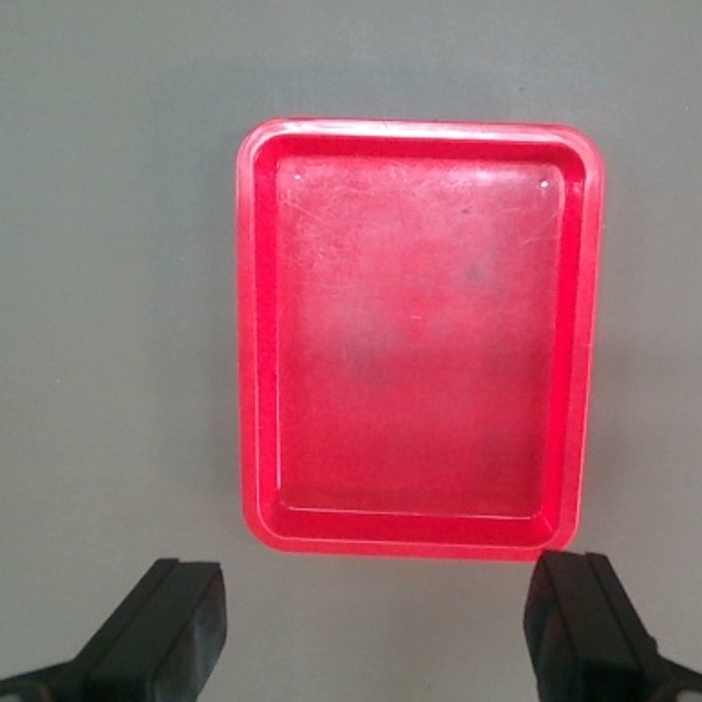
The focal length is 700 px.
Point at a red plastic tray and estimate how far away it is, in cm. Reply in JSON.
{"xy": [418, 256], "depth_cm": 54.0}
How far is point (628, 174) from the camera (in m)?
0.53
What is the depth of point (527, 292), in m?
0.54
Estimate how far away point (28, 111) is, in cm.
53.1
